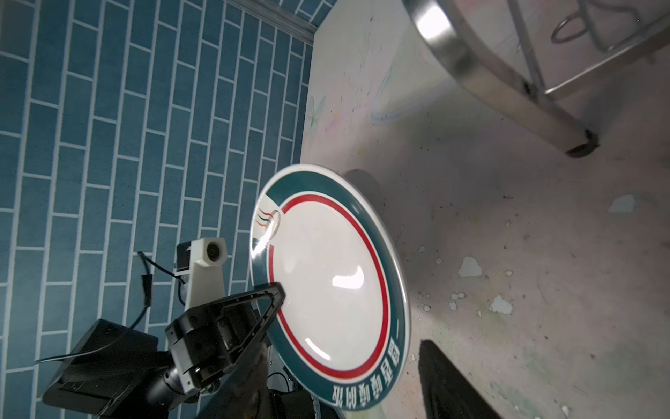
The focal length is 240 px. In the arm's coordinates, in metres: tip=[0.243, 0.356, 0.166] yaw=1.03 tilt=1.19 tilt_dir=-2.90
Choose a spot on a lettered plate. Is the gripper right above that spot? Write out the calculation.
Lettered plate: at (322, 248)
Going straight down, the gripper lands at: (526, 322)
Error right in the picture ≈ -0.089 m
Error up in the picture ≈ 0.051 m
Picture right, in the arm's axes = (cos(yaw), sin(yaw)) = (cos(1.03), sin(1.03)) = (0.515, 0.857)
Picture up, in the arm's axes = (-sin(yaw), cos(yaw)) = (-0.857, 0.515)
Move = error right × picture right + error up × picture up = -0.089 × (0.515, 0.857) + 0.051 × (-0.857, 0.515) = (-0.090, -0.050) m
New position = tip + move = (0.243, 0.356) + (-0.090, -0.050) = (0.153, 0.306) m
Distance to move = √((-0.090)² + (-0.050)²) = 0.103 m
Lined up (within 0.02 m)? 0.103 ≥ 0.02, so no
